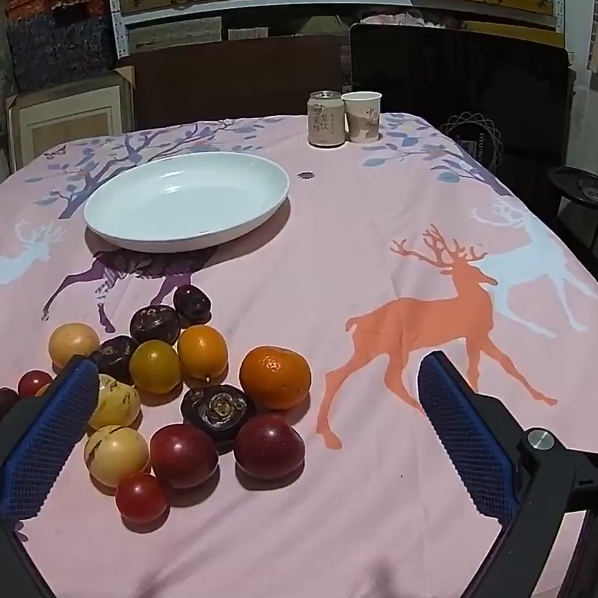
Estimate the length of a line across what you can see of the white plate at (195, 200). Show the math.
Physical span: about 24.9 cm
Edge pixels: (85, 219), (288, 185)
Span in pixels = sqrt((288 - 85)^2 + (219 - 185)^2) = 206 px
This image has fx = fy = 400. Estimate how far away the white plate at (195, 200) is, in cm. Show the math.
Distance = focal length * physical span / span in pixels = 400 * 24.9 / 206 = 48.3 cm
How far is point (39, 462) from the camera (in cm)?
6.9
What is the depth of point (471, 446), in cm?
7.3
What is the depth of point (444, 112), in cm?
135.7
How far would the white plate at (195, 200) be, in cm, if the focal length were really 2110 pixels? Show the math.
Distance = focal length * physical span / span in pixels = 2110 * 24.9 / 206 = 255.0 cm
